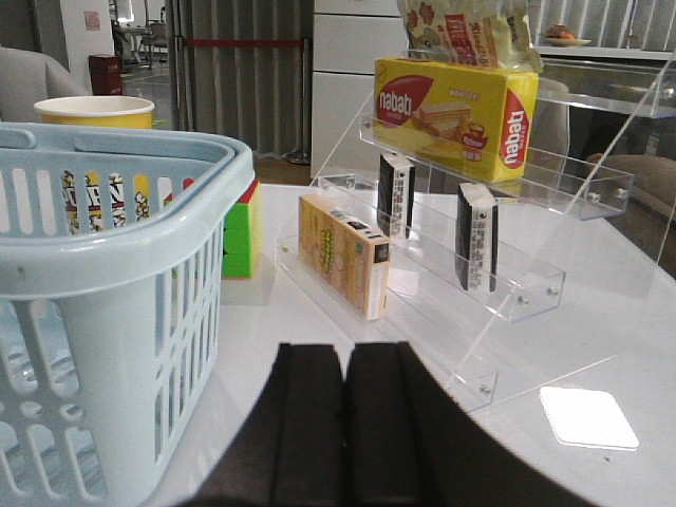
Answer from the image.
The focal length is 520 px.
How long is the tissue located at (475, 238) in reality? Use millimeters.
83 millimeters

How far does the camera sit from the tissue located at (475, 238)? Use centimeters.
39.3 centimeters

